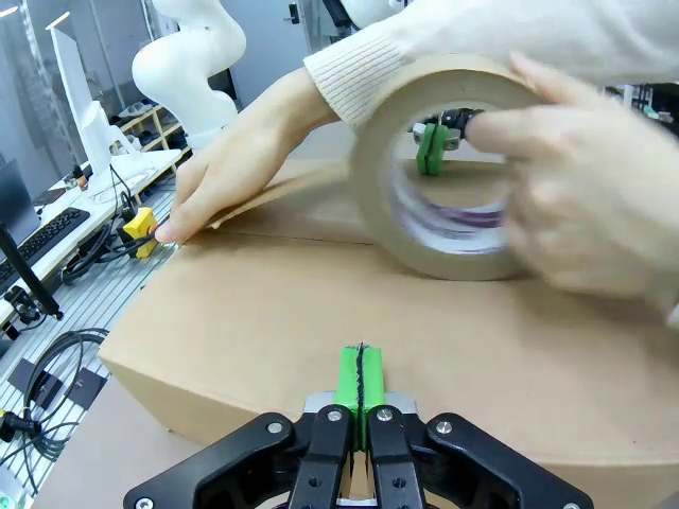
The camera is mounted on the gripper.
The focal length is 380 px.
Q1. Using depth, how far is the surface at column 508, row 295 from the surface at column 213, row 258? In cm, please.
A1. 18.6 cm.

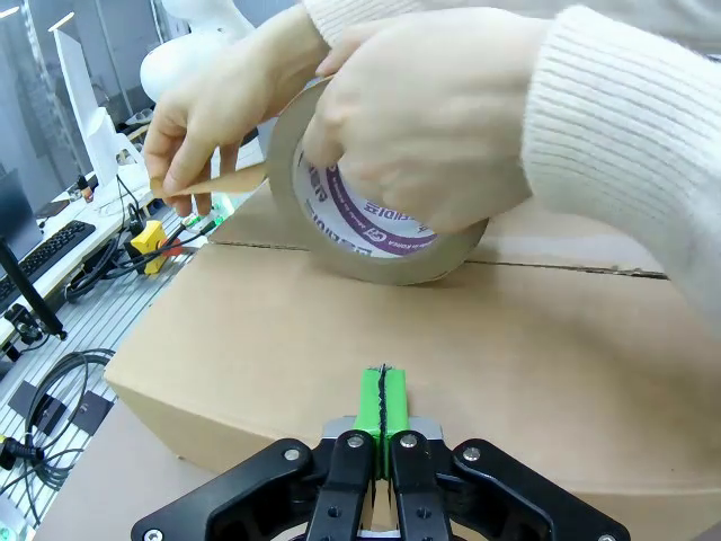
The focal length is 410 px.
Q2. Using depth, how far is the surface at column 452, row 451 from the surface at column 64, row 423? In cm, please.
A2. 61.9 cm.

